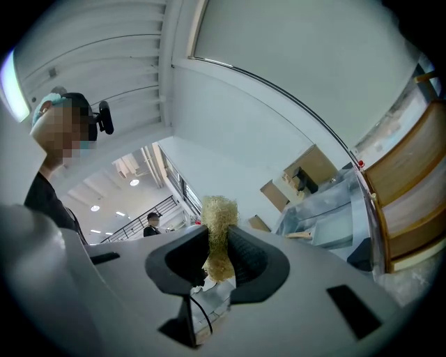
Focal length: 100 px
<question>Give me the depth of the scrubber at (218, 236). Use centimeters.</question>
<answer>About 9.7 cm from the camera.</answer>
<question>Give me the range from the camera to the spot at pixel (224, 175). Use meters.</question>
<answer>Somewhere near 1.328 m.</answer>
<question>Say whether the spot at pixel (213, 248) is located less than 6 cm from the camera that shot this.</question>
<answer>No</answer>
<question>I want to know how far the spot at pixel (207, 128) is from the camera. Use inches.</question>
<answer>Roughly 44.2 in.</answer>
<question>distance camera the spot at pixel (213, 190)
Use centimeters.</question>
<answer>Somewhere near 175.9 cm.</answer>
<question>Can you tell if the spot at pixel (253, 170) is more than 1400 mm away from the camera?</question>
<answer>No</answer>
